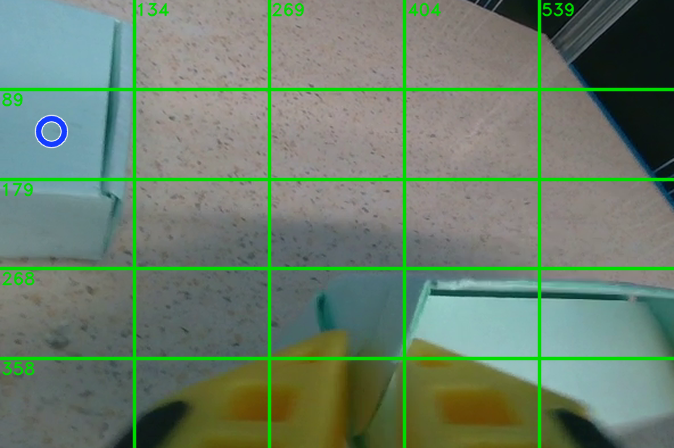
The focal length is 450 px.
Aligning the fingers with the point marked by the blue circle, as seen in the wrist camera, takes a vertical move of 2.4 centimeters up.
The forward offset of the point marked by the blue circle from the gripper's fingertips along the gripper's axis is 7.9 centimeters.
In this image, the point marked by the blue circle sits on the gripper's left.
